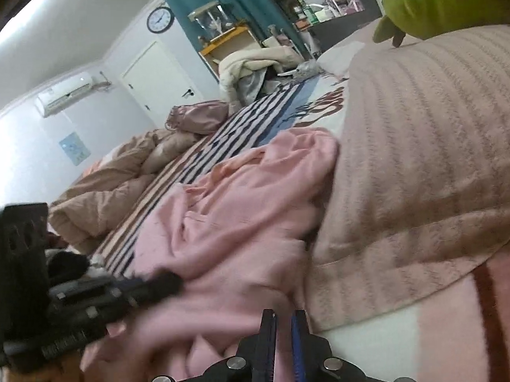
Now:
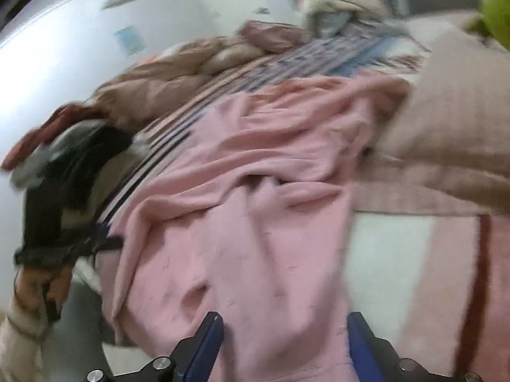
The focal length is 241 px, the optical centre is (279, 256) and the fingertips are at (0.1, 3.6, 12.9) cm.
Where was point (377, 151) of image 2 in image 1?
[320, 238]
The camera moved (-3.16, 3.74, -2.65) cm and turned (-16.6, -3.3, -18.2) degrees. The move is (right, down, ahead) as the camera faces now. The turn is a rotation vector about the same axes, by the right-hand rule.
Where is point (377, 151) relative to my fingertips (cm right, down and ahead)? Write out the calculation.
In image 1: (320, 238)
Lens distortion: too large to triangulate
Estimated depth ≈ 15.2 cm
Right of the camera ≈ 7.1 cm
Down from the camera ≈ -7.6 cm
From the fingertips = (right, down, depth) − fingertips = (7.1, -7.6, 15.2) − (0.1, 3.6, 12.9) = (7.0, -11.2, 2.3) cm
If I closed now, would that point be between the fingertips? no
